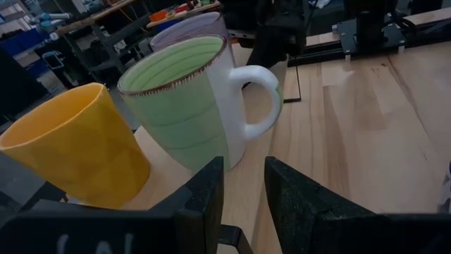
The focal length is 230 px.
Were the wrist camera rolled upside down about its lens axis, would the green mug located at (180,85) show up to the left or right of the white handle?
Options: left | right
right
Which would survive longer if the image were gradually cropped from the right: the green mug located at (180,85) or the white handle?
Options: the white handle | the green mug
the green mug
